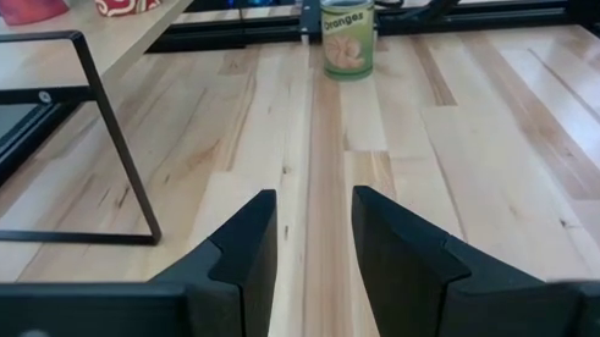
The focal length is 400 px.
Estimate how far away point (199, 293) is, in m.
0.04
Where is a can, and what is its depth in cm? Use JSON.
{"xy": [347, 4], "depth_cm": 48.1}
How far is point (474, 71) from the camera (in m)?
0.51
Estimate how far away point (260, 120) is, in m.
0.46
